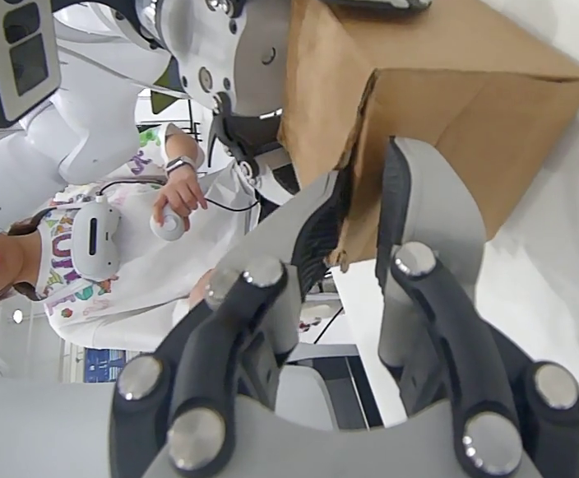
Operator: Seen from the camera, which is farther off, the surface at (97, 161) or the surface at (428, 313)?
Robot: The surface at (97, 161) is further away.
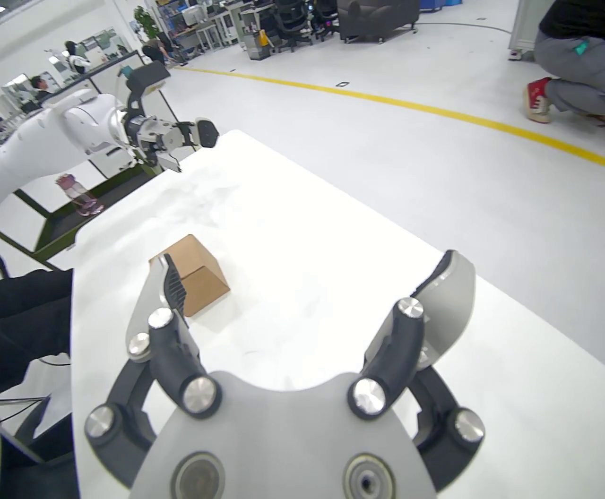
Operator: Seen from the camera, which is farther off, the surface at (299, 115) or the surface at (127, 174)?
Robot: The surface at (299, 115) is further away.
